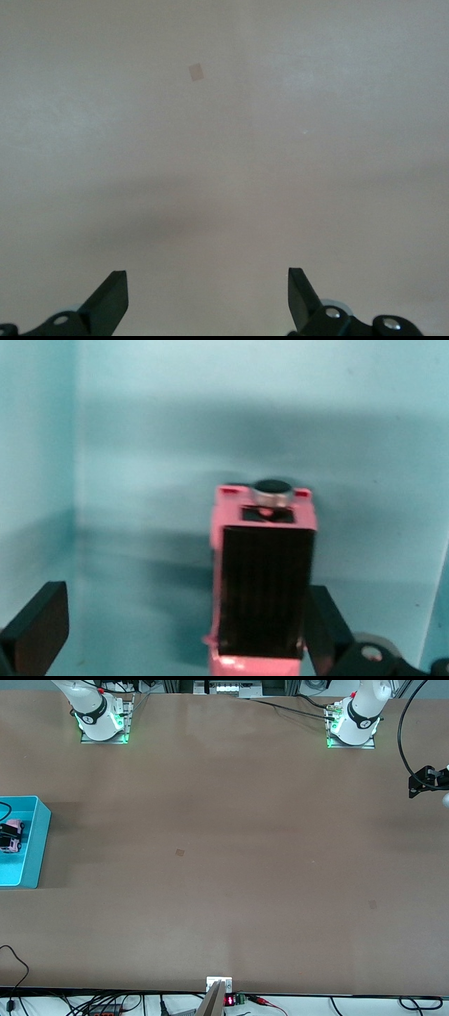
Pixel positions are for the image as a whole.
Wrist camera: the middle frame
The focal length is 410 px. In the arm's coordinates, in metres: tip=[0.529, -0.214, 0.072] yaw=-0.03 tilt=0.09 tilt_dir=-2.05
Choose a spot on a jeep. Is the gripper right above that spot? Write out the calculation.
Jeep: pixel (263, 598)
Going straight down, the gripper lands at: (202, 523)
Error right in the image ≈ 0.031 m
Error up in the image ≈ -0.016 m
Image right, in the arm's axes = (cos(yaw), sin(yaw)) = (cos(-0.03), sin(-0.03)) = (1.000, -0.030)
Image up, in the arm's axes = (-sin(yaw), cos(yaw)) = (0.030, 1.000)
Move = error right · image right + error up · image up = 0.031 · (1.000, -0.030) + (-0.016) · (0.030, 1.000) = (0.031, -0.017) m
Goal = tip + move = (0.529, -0.214) + (0.031, -0.017) = (0.560, -0.231) m
Distance to move = √(0.031² + (-0.017)²) = 0.035 m
Lined up (within 0.02 m)? 0.035 ≥ 0.02, so no
